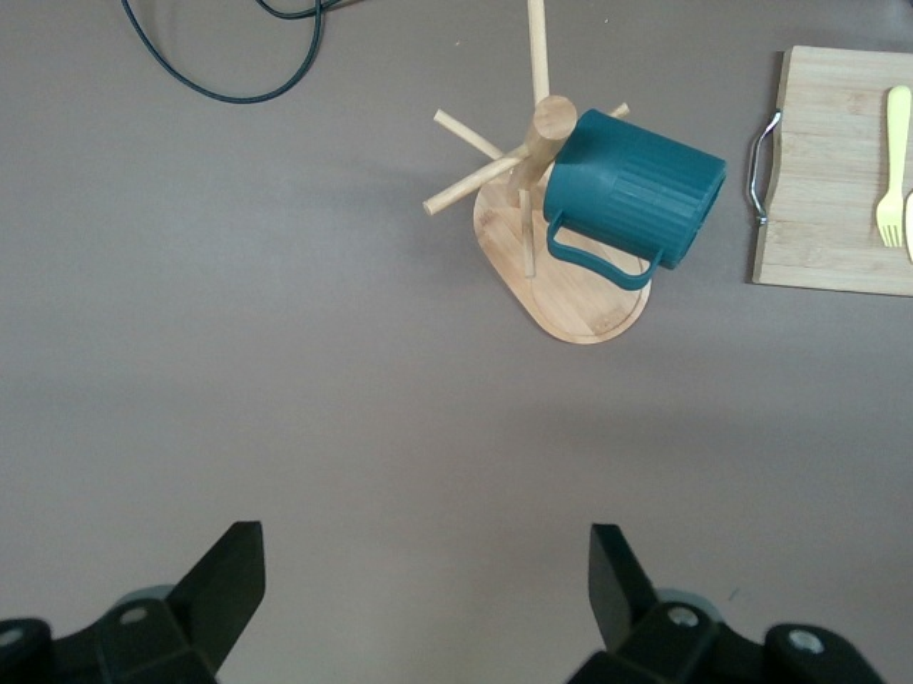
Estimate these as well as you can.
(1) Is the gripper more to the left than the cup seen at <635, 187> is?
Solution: yes
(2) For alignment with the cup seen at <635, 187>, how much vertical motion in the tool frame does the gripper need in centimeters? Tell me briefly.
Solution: Jog 14.4 cm up.
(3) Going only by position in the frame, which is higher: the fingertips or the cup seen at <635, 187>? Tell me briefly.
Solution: In the frame, the cup seen at <635, 187> appears higher than the fingertips.
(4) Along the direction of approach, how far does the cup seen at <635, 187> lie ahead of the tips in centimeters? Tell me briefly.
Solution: About 18.4 cm.
